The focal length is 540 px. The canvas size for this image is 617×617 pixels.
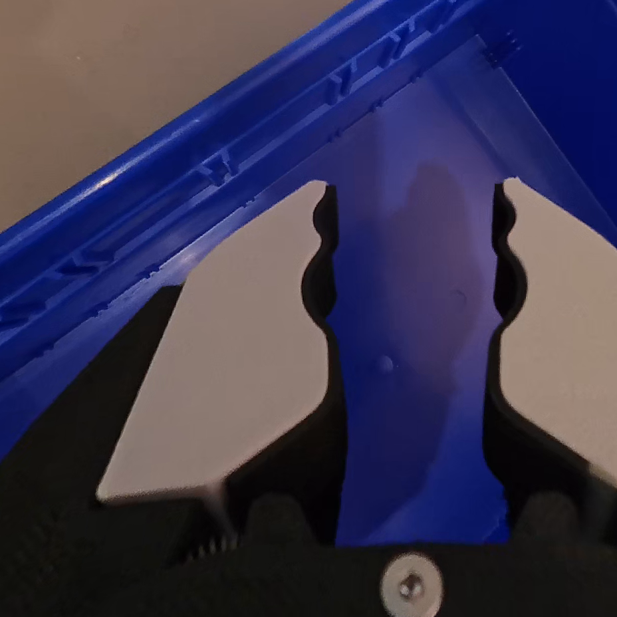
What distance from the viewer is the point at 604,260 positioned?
90mm

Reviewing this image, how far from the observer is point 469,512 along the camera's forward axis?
0.250 meters

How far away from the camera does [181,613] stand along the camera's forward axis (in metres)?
0.058

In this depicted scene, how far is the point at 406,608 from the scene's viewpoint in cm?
5.8

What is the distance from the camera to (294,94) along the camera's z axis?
0.146m

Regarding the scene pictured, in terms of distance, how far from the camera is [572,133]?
21.3cm

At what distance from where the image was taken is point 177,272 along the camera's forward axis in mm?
230
